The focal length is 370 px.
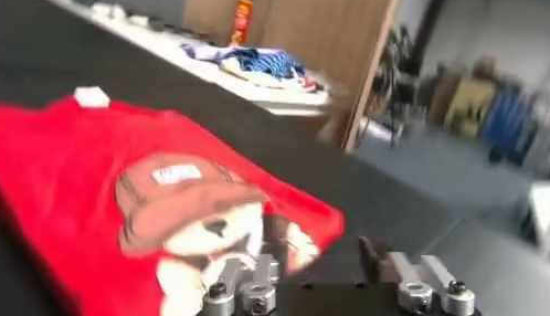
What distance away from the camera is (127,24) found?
1.339m

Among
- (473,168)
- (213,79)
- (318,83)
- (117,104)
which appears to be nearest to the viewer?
(117,104)

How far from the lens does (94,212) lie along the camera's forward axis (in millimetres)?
243

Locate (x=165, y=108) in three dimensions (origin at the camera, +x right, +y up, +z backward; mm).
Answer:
(-162, 73, -558)

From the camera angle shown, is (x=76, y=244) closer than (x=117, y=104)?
Yes

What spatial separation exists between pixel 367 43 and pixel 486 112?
19.432ft

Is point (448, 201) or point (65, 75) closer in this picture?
point (65, 75)

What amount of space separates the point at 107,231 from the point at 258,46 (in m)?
1.506

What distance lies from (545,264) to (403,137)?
470.6 centimetres

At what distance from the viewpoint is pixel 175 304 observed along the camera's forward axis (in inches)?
7.61

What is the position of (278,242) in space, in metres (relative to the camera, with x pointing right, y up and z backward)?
(0.003, -0.062, -0.269)

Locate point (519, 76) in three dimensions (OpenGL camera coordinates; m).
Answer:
(4.341, 1.443, -6.051)

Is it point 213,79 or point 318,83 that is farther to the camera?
point 318,83

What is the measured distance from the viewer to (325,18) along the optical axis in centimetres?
147.9

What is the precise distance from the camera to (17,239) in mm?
237

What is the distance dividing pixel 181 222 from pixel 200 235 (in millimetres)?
17

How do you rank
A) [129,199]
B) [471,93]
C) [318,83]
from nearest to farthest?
[129,199] < [318,83] < [471,93]

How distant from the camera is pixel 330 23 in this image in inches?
58.07

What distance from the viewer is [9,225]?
0.783 feet

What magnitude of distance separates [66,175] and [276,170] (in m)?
0.239

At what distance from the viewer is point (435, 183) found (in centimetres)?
336.1

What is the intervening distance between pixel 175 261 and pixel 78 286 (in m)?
0.050

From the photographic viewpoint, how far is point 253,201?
287 mm
